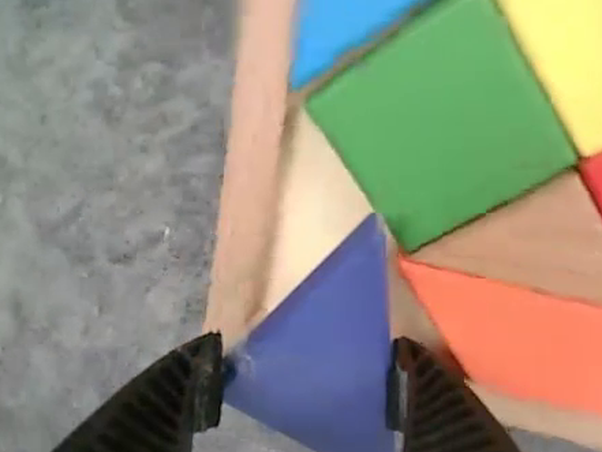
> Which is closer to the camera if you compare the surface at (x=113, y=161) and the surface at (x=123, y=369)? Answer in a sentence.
The surface at (x=113, y=161) is closer to the camera.
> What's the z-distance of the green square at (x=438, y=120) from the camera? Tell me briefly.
Roughly 0.112 m from the viewpoint.
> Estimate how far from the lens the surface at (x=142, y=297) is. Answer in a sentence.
I'd say 0.147 m.
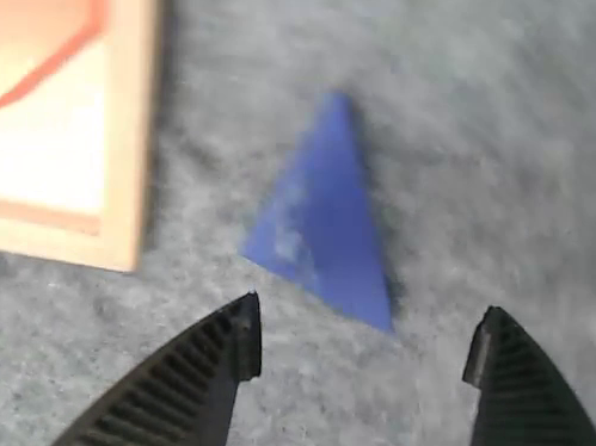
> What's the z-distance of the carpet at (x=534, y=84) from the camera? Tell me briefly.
Roughly 0.128 m from the viewpoint.
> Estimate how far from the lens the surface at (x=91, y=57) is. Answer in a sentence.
I'd say 0.122 m.
